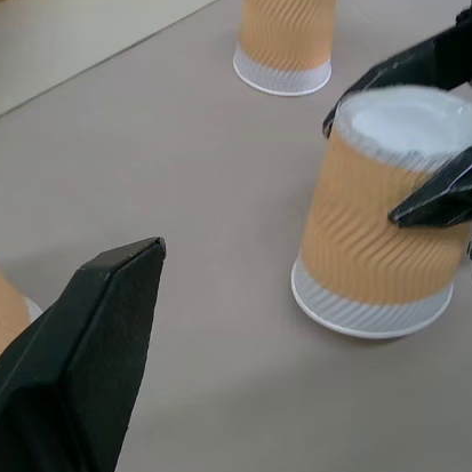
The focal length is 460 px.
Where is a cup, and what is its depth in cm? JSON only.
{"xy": [378, 224], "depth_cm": 15.5}
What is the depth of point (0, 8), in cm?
34.2
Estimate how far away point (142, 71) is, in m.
0.311
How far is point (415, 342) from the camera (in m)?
0.201
